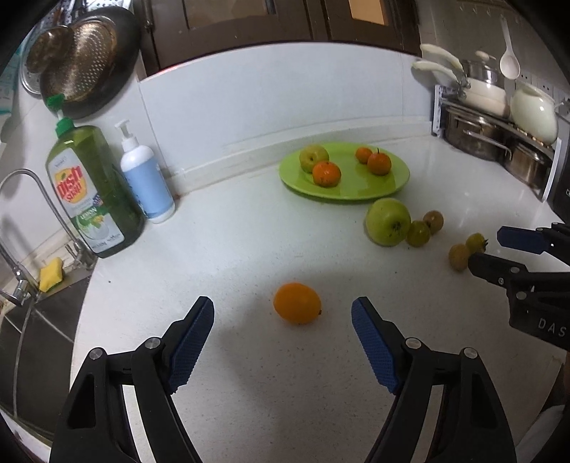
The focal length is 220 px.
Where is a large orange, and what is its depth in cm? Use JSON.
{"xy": [298, 302], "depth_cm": 16.2}
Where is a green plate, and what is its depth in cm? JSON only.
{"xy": [357, 185], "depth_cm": 31.3}
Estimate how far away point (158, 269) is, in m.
0.254
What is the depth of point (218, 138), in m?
0.372
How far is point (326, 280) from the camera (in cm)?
20.5
